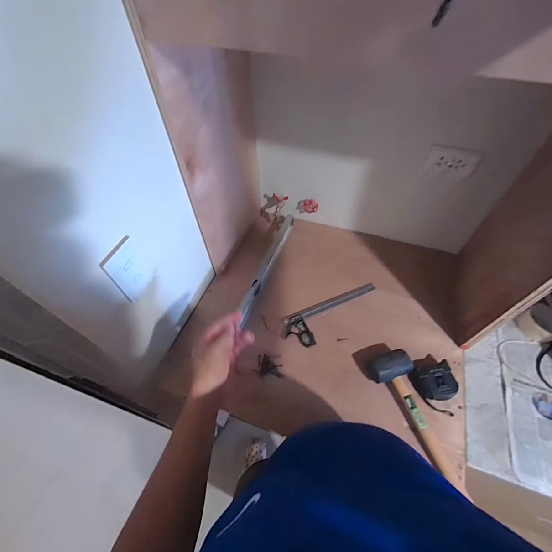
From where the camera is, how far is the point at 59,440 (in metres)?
1.209

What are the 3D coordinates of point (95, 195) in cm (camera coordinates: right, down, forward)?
(-30.1, -13.4, 46.9)

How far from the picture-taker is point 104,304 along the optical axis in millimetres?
494

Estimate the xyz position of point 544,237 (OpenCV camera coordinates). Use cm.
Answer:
(48.6, -6.9, 50.9)

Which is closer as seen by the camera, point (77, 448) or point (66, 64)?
point (66, 64)

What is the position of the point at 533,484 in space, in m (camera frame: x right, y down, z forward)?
(0.526, 0.427, 0.576)

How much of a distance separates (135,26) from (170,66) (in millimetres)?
66

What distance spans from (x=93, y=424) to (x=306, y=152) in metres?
1.539

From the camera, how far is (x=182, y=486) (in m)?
0.392

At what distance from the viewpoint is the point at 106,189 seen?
1.590ft

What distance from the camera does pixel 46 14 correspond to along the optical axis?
0.393 m

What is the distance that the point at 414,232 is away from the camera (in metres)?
0.938

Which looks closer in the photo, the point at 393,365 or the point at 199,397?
the point at 199,397

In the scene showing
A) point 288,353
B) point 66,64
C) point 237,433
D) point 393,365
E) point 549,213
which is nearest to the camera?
point 66,64

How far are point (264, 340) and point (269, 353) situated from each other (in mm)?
39

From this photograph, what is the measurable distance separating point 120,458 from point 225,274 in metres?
1.169

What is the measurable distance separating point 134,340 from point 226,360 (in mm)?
257

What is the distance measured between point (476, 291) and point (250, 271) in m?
0.632

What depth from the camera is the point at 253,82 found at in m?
0.713

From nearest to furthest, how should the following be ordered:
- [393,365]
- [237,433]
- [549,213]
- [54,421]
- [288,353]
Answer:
[549,213] → [393,365] → [288,353] → [54,421] → [237,433]

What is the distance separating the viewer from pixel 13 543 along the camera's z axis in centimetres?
97.0

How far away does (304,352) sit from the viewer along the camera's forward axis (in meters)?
0.732

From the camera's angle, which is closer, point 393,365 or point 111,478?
point 393,365
